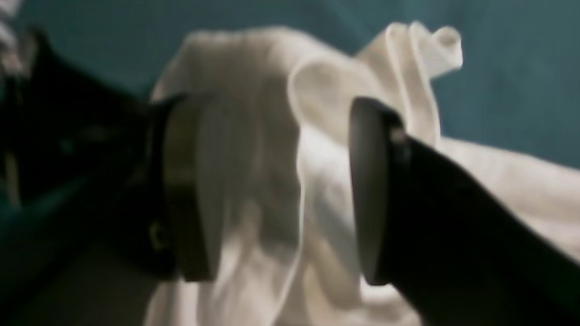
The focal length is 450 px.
**Question:** Find the depth of point [361, 39]. (in cm)
**Answer:** 31.7

**Question:** Please report the distance between the lens and point [103, 25]. (in cm)
**Answer:** 40.7

**Question:** Tell me the distance between the camera and point [59, 275]. (in cm)
**Answer:** 6.2

**Question:** Is point [99, 25] more than 19 cm from where the picture was taken? Return a boolean.
**Answer:** True

**Question:** Report the depth value at point [514, 6]. (in cm)
**Answer:** 29.1

**Question:** what is distance of point [489, 41] to the camera
(in cm)
**Answer:** 28.7

**Question:** How far into the scene is point [368, 0], counting from the camera? (in cm)
**Answer:** 32.9

